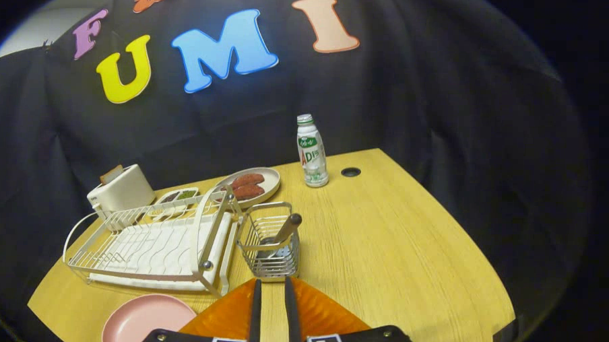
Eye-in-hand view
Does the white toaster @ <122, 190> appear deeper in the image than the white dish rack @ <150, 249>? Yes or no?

yes

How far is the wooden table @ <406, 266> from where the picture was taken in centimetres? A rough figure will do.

26 centimetres

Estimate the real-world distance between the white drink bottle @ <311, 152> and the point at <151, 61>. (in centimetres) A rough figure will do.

72 centimetres

